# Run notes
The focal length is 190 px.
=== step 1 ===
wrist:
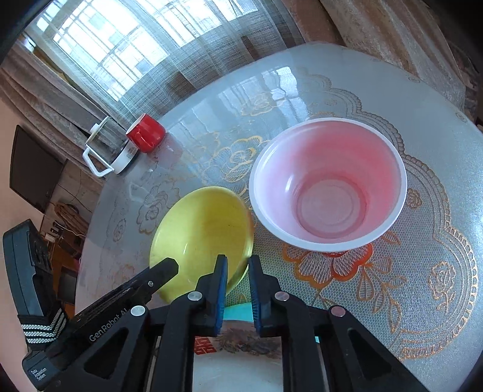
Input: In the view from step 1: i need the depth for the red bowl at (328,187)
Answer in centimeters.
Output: Around 16.0 centimetres.
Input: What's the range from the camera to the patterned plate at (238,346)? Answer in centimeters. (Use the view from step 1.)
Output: Around 8.8 centimetres.
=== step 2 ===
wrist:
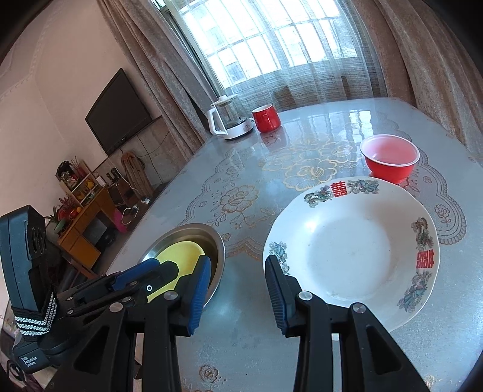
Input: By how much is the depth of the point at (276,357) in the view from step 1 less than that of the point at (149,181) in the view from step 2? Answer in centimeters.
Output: 172.9 centimetres.
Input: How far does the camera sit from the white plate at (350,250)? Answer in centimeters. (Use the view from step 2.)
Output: Around 18.1 centimetres.
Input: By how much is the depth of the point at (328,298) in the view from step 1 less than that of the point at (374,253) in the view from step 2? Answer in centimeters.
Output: 4.3 centimetres.
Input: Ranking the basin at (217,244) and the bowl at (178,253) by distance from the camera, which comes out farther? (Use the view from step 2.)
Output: The bowl.
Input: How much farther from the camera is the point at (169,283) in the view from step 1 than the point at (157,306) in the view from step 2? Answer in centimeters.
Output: 9.3 centimetres.
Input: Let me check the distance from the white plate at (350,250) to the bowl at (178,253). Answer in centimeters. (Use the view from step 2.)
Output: Around 25.1 centimetres.
